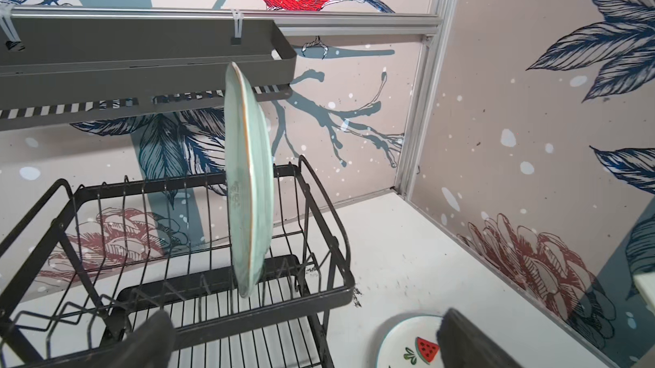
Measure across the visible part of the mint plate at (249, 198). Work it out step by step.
Physical size ≈ 14.4 cm
Edge pixels: (242, 72), (257, 282)
Size in pixels = sqrt((257 - 242)^2 + (282 - 72)^2) = 211 px
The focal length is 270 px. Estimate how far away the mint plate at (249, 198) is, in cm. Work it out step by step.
Distance from the camera = focal length * physical size / size in pixels = 270 * 14.4 / 211 = 18.4 cm
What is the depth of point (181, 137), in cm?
52.4
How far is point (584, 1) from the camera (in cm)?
39.9
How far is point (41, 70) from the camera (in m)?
0.355
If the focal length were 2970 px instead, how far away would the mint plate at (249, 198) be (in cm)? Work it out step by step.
Distance from the camera = focal length * physical size / size in pixels = 2970 * 14.4 / 211 = 202.7 cm
